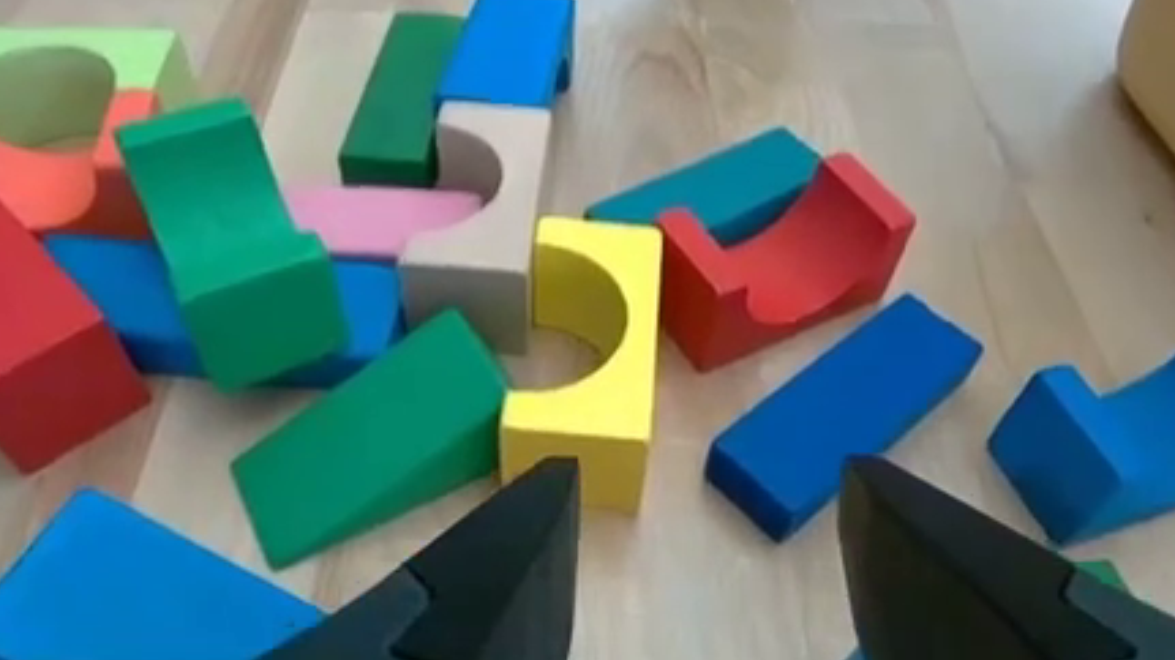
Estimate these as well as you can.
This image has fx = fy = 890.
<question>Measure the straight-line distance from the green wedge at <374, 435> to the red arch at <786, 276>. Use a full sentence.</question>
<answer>The 3D distance between the green wedge at <374, 435> and the red arch at <786, 276> comes to 0.110 meters.</answer>
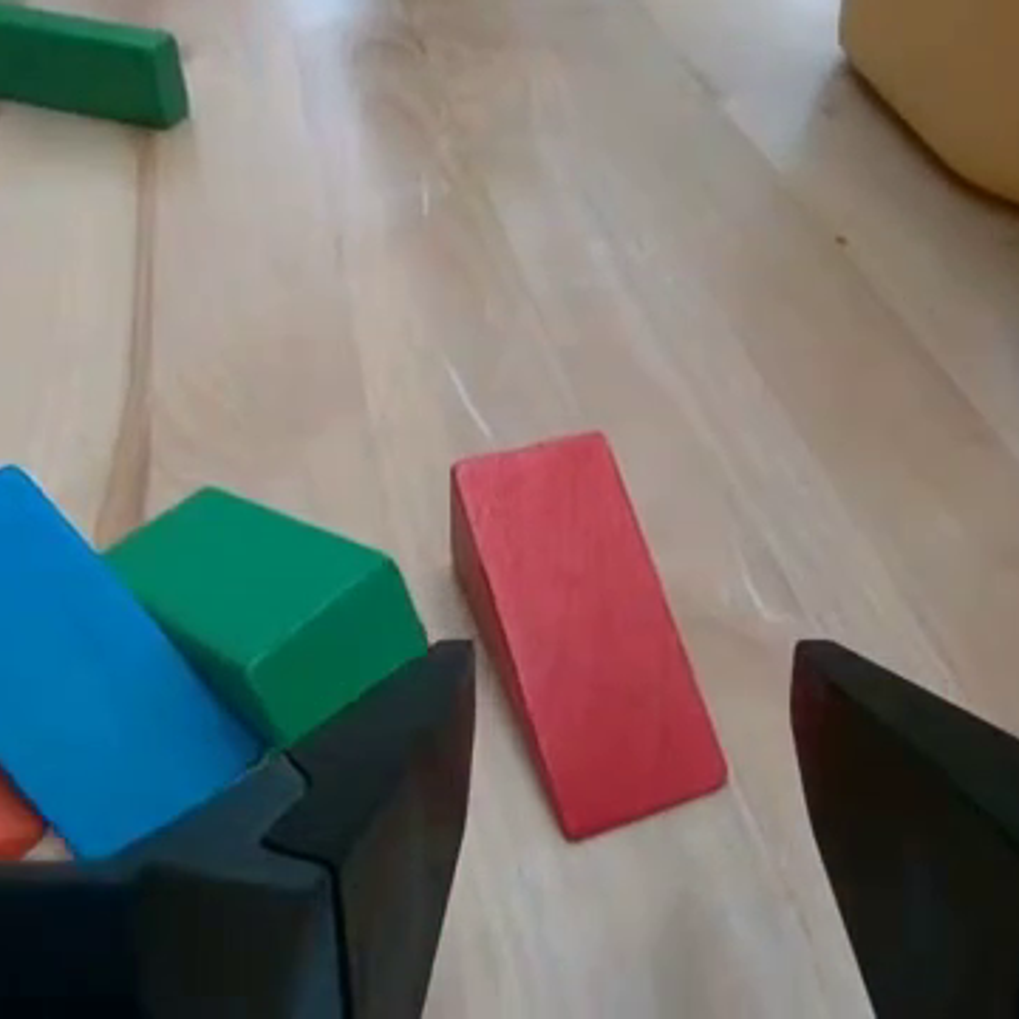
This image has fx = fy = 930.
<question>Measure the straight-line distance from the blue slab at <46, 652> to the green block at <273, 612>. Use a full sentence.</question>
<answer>The 3D distance between the blue slab at <46, 652> and the green block at <273, 612> comes to 0.035 meters.</answer>
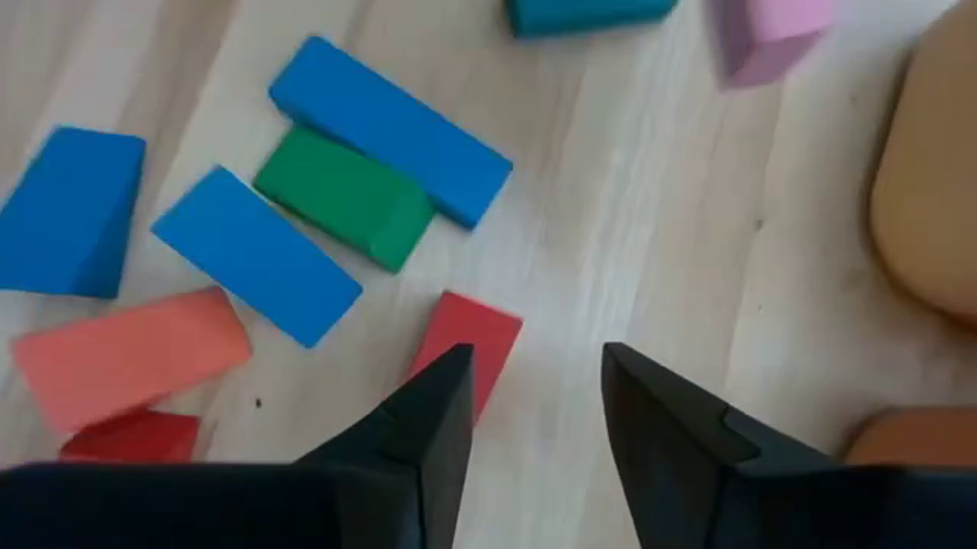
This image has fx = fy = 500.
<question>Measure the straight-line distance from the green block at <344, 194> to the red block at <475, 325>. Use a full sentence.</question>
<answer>The 3D distance between the green block at <344, 194> and the red block at <475, 325> comes to 0.066 meters.</answer>
